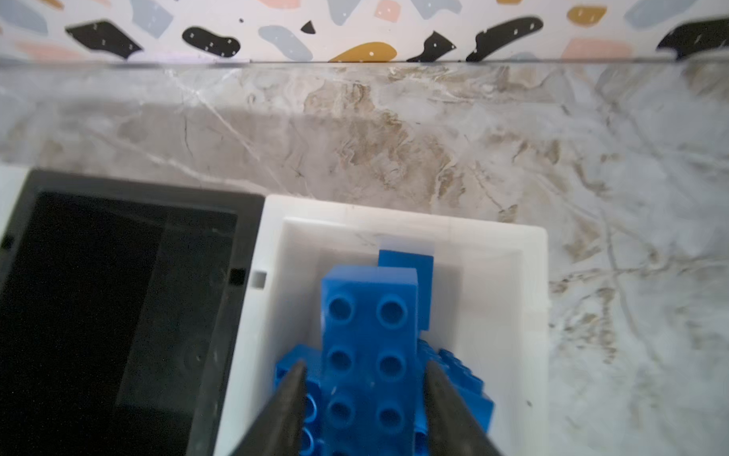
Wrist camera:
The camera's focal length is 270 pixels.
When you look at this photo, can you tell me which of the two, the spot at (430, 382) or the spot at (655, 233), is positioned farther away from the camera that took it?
The spot at (655, 233)
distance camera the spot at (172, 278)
18.7 centimetres
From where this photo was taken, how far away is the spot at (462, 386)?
11.3 centimetres
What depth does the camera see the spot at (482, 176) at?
19.5 centimetres
